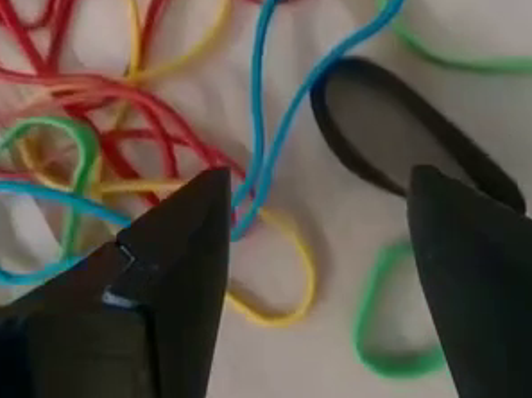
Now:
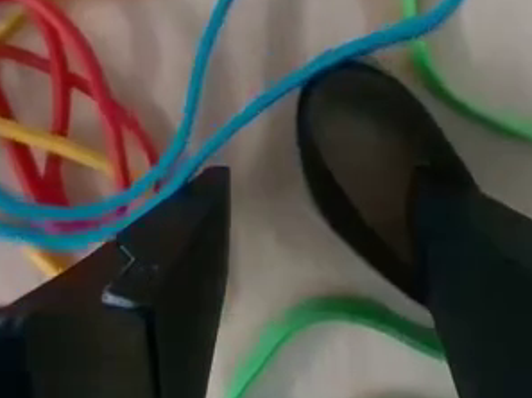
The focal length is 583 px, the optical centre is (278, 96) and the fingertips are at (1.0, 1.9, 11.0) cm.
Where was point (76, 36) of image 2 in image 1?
[165, 108]
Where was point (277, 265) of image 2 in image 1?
[356, 227]
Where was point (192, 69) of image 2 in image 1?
[250, 104]
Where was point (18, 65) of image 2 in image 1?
[133, 140]
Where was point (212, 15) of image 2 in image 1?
[252, 63]
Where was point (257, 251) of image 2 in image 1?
[339, 220]
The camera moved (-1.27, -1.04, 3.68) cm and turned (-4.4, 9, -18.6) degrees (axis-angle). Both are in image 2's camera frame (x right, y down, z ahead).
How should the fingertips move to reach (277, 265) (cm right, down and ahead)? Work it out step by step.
Same point in image 1: (356, 227)
Lens distortion: small
With the camera's turn undone = (356, 227) rotated by (4.4, -9, 18.6) degrees = (227, 184)
Parallax in y = 184 - 265 = -81 px
Pixels from centre = 184 - 96 = 88 px
Depth = (focal length · move down - pixels from centre · move ahead) / parallax = (583 · (-1.04) - 88 · 3.68) / (-81) = (-606.32 - 323.84) / (-81) = -930.16 / (-81) = 11.5 cm
Right of the camera = (x - centre x) · depth / focal length = (277 - 278) · 11.5 / 583 = 0.0 cm
Down from the camera = (y - centre y) · depth / focal length = (265 - 96) · 11.5 / 583 = 3.3 cm
Offset = (right, down, depth) - fingertips = (0.0, 3.3, 11.5) - (1.0, 1.9, 11.0) = (-1.0, 1.4, 0.5) cm
Between the fingers? maybe
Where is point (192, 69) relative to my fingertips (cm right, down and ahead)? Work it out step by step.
Same point in image 1: (250, 104)
Lens distortion: small
With the camera's turn undone = (250, 104) rotated by (4.4, -9, 18.6) degrees = (164, 35)
Parallax in y = 35 - 69 = -34 px
Pixels from centre = 35 - 96 = -61 px
Depth = (focal length · move down - pixels from centre · move ahead) / parallax = (583 · (-1.04) - (-61) · 3.68) / (-34) = (-606.32 - (-224.48)) / (-34) = -381.84 / (-34) = 11.2 cm
Right of the camera = (x - centre x) · depth / focal length = (192 - 278) · 11.2 / 583 = -1.7 cm
Down from the camera = (y - centre y) · depth / focal length = (69 - 96) · 11.2 / 583 = -0.5 cm
Offset = (right, down, depth) - fingertips = (-1.7, -0.5, 11.2) - (1.0, 1.9, 11.0) = (-2.7, -2.4, 0.2) cm
Between the fingers? no
